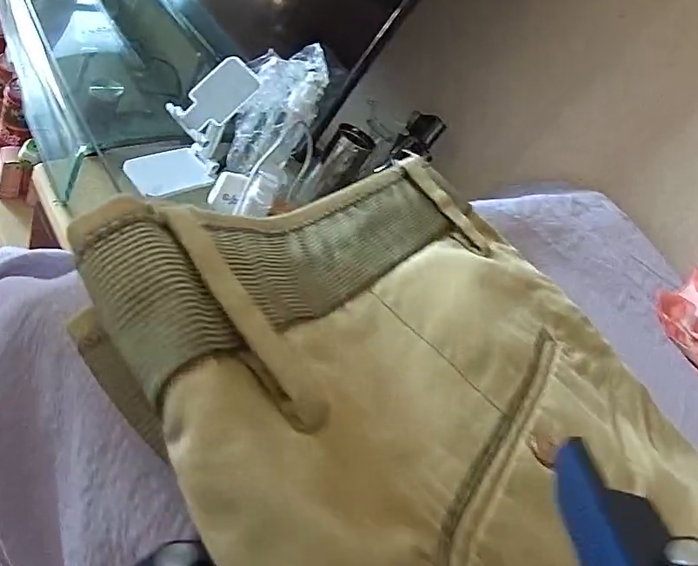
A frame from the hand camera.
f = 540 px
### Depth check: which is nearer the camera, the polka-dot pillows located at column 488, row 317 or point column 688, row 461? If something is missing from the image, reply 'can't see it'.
can't see it

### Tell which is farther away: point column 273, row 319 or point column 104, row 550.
point column 273, row 319

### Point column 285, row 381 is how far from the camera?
approximately 11.9 centimeters

